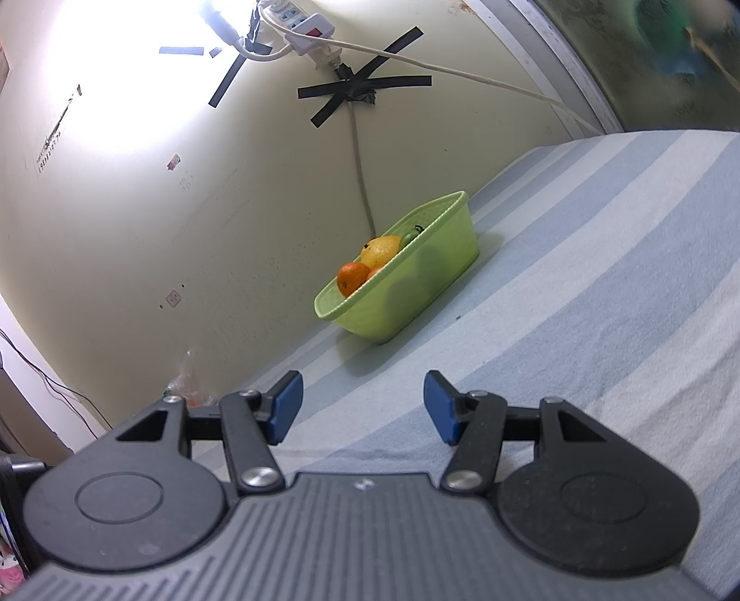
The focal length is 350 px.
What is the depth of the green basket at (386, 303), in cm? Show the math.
True span: about 14.2 cm
Edges: (342, 327), (469, 213)
Span in pixels = sqrt((469 - 342)^2 + (327 - 213)^2) = 171 px
Distance = focal length * true span / span in pixels = 350 * 14.2 / 171 = 29.1 cm
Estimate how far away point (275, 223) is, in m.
0.528
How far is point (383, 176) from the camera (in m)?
0.497
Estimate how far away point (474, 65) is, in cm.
42.5
